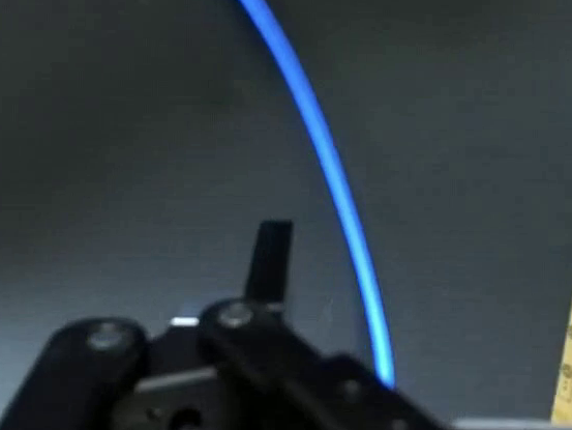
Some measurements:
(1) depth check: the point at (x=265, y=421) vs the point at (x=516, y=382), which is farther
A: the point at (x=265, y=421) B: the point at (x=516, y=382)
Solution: B
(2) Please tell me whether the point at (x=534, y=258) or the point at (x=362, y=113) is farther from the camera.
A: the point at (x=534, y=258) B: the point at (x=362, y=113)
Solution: A
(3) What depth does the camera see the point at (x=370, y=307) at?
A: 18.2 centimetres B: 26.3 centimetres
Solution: B
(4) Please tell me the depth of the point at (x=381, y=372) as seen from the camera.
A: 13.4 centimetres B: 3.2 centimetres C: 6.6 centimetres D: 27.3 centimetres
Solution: D
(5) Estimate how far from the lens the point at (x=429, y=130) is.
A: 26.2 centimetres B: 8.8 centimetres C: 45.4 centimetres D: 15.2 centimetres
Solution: A
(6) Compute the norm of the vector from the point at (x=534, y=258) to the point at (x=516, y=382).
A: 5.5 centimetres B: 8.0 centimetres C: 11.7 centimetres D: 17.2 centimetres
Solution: A
